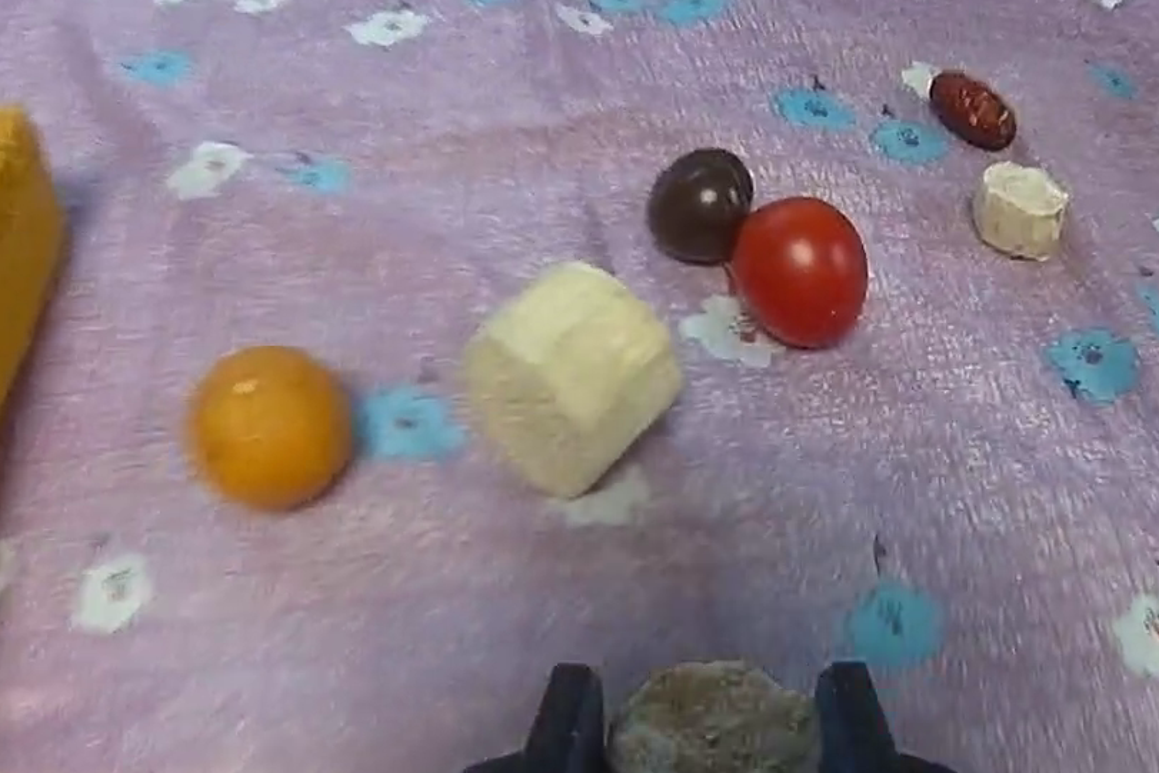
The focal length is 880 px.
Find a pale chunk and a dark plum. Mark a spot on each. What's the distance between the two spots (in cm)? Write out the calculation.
Pale chunk: at (570, 377), depth: about 14.9 cm
Dark plum: at (700, 202), depth: about 19.1 cm
Difference in the image plane: about 4.9 cm
Depth difference = 19.1 - 14.9 = 4.2 cm
Straight-line distance = sqrt(difference in the image plane^2 + depth difference^2) = sqrt(4.9^2 + 4.2^2) = 6.5 cm
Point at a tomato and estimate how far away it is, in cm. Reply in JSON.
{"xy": [799, 270], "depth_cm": 17.8}
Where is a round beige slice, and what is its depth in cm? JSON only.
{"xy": [713, 765], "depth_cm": 10.8}
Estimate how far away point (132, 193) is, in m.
0.203
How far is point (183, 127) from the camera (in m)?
0.219
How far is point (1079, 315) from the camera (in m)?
0.212
